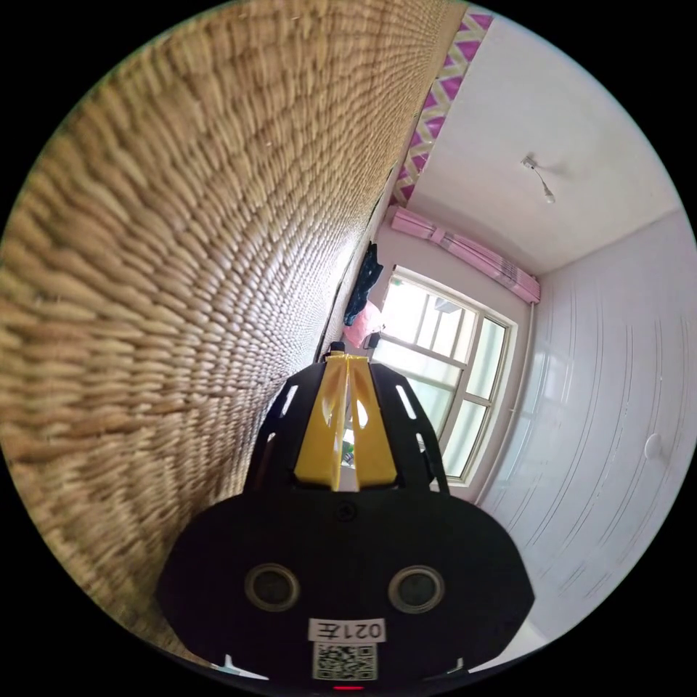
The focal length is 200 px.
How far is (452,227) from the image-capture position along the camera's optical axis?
1.632 m

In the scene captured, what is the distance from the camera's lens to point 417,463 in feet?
0.210

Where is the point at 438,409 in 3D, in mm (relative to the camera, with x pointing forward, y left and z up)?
(1997, -917, -573)

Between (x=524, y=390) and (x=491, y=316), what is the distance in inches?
34.93

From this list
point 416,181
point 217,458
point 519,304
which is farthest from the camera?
point 519,304

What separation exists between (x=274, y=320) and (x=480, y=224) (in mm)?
2197

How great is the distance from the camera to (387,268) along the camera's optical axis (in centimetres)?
170.0

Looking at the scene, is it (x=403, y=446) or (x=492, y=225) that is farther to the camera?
(x=492, y=225)

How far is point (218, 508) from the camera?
0.144ft

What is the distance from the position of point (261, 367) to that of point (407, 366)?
198.2 centimetres

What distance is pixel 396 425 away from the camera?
0.078m

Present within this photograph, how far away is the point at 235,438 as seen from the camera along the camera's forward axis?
0.264 ft

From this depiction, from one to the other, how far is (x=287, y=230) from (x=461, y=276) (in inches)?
82.93

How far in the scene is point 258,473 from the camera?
0.063 meters

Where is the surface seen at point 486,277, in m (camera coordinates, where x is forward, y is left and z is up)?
(1.736, -1.387, 0.789)

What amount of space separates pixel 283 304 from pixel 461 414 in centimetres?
234.8

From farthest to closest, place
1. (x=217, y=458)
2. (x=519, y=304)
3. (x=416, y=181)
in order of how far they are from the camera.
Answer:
(x=519, y=304) → (x=416, y=181) → (x=217, y=458)

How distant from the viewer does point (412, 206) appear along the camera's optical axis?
1.583 meters

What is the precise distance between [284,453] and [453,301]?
2.141m

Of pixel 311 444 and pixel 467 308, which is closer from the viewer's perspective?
pixel 311 444

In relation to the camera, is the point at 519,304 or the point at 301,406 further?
the point at 519,304

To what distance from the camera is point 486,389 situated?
6.530 ft

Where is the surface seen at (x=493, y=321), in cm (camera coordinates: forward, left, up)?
(191.8, -156.5, 37.2)
